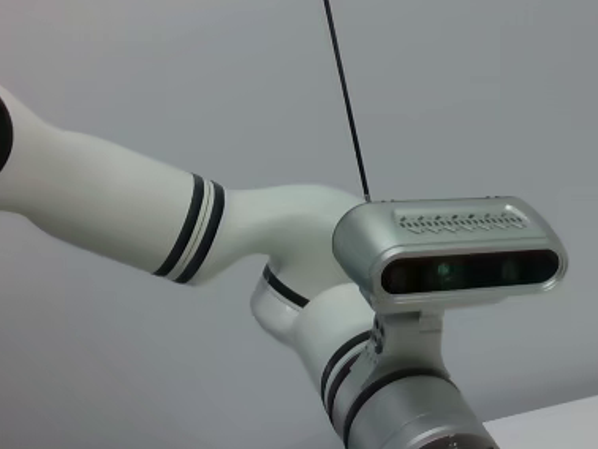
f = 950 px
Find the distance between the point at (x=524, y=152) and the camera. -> 32.7 inches
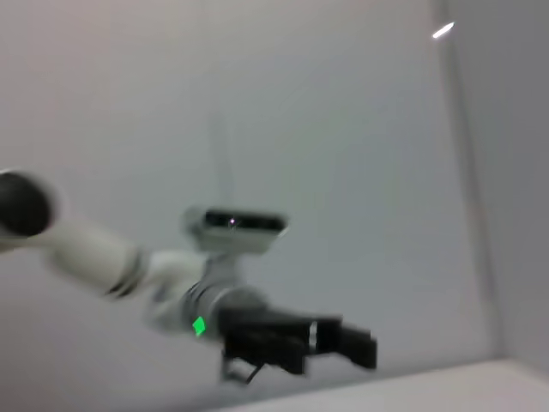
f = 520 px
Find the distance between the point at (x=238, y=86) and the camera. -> 33.0 inches
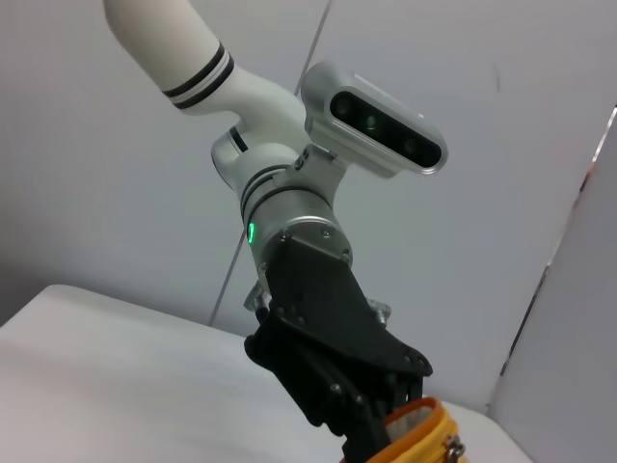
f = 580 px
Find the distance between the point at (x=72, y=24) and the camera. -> 26.6 inches
